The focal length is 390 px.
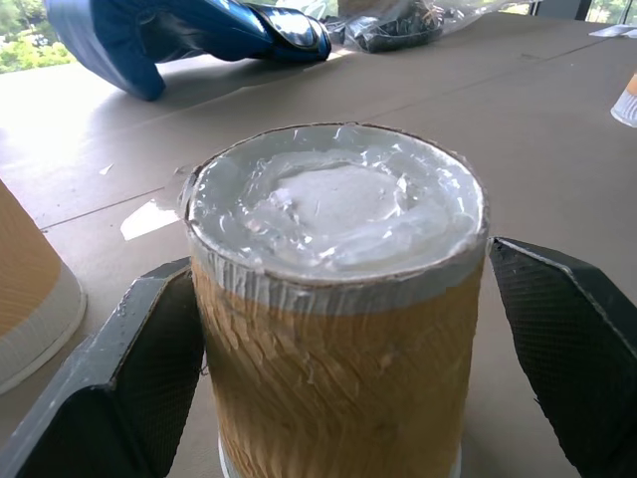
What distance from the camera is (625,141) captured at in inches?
10.44

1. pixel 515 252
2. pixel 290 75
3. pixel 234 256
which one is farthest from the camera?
pixel 290 75

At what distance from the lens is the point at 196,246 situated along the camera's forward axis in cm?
6.3

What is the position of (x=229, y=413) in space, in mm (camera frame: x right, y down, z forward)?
(-17, 33, 75)

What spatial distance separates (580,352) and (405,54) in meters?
0.489

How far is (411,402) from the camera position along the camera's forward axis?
0.216ft

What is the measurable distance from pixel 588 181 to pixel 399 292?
0.227 metres

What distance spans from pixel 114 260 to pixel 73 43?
0.302 m

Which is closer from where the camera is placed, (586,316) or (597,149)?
(586,316)

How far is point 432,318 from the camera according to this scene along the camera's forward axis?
0.061 meters

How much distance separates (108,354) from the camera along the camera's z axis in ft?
0.198

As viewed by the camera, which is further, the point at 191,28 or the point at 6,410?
the point at 191,28

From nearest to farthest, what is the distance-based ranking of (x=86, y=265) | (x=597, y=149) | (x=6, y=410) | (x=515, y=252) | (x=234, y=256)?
(x=234, y=256), (x=515, y=252), (x=6, y=410), (x=86, y=265), (x=597, y=149)

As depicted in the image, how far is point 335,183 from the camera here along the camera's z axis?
76mm

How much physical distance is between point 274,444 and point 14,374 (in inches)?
4.53

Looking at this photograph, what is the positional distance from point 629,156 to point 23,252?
1.075 feet

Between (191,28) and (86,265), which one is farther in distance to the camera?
(191,28)

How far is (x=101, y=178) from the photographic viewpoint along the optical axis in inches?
10.13

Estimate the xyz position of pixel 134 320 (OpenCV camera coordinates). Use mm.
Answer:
(-31, 13, 66)

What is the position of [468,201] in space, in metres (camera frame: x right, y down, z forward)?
(0.026, -0.007, 0.069)

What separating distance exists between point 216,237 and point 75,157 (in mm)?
281

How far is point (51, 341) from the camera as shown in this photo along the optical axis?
0.457ft

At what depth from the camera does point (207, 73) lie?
44.0 centimetres
